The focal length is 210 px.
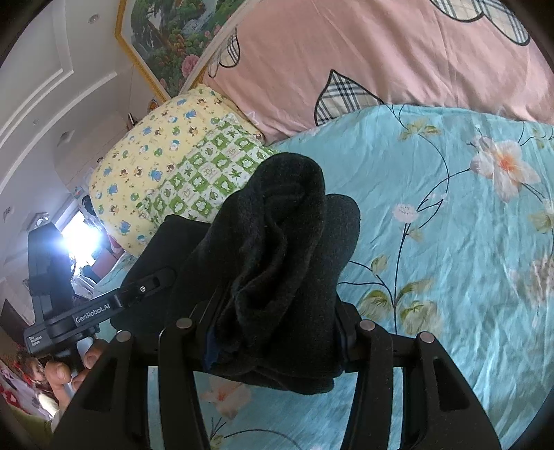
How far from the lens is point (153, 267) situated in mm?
203

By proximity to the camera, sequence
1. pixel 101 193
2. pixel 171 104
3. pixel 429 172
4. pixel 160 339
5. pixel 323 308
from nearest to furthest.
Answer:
1. pixel 160 339
2. pixel 323 308
3. pixel 429 172
4. pixel 101 193
5. pixel 171 104

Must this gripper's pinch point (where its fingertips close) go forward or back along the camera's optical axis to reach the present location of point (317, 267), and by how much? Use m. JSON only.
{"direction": "back", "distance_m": 0.029}

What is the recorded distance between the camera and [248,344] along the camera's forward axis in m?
0.09

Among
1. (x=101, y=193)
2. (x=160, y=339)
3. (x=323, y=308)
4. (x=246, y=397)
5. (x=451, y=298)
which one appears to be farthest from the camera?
(x=101, y=193)

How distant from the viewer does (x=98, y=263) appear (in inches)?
75.20

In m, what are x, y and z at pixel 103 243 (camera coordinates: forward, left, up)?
(2.116, 2.247, -0.195)

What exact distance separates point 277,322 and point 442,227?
19.5 cm

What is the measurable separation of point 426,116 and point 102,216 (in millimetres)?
772

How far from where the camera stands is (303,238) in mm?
100

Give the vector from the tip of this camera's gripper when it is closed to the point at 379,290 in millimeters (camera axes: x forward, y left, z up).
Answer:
(43, -95, -21)

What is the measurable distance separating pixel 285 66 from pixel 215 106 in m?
0.27

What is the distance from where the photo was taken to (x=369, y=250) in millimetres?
210

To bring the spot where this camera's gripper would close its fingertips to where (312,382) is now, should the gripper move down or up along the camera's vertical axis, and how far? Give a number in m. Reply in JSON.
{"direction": "down", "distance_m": 0.034}

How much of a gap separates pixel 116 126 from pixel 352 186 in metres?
3.18

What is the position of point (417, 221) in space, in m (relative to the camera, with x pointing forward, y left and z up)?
(0.195, -0.154, 0.008)

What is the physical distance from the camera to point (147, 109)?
149.0 cm

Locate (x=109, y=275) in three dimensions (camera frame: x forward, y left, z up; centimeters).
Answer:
(50.9, 51.8, -14.7)

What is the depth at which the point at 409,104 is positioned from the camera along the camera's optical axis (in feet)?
0.88

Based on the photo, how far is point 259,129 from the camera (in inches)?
21.40

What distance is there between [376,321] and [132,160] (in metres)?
0.66

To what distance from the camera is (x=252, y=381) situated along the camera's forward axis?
0.11m

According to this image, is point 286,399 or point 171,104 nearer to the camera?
point 286,399

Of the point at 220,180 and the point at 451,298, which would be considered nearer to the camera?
the point at 451,298

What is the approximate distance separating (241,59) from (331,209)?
19.27 inches

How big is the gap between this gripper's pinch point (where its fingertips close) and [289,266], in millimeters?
39
